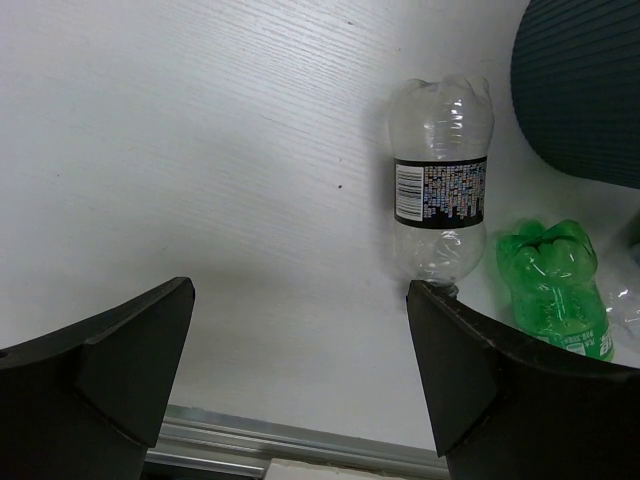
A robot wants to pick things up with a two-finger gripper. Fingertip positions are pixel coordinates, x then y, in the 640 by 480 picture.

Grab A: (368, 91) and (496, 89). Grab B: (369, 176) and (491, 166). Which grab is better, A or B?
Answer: B

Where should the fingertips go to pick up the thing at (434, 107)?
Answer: [[369, 189], [491, 179]]

